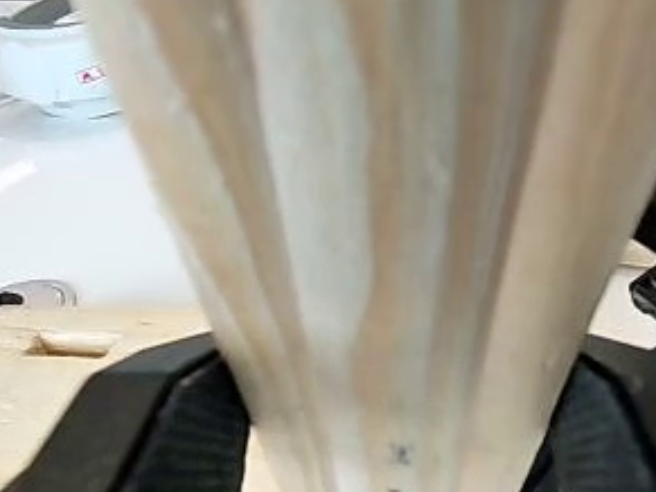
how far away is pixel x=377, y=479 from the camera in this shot around 9.3 centimeters
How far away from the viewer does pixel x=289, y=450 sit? around 9.3 centimeters
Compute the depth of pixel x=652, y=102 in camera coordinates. around 5.3 centimeters
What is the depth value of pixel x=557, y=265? around 6.3 centimeters
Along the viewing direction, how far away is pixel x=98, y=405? around 7.2 centimeters
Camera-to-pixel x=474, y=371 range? around 7.4 centimeters
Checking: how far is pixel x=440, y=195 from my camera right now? around 5.8 centimeters
